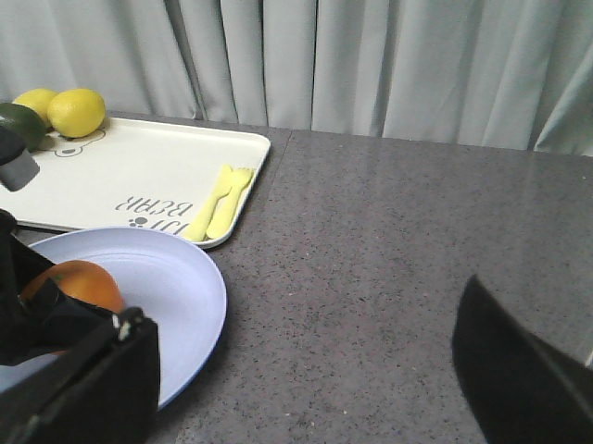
- Distance from the jaw tips to the orange at (83, 279) along the approach axis (millimetres)? Answer in a sentence.
- That'd be 213 millimetres.
- Side of the orange at (83, 279) with respect to the end effector: left or right? Tell me briefly.
- The orange at (83, 279)? left.
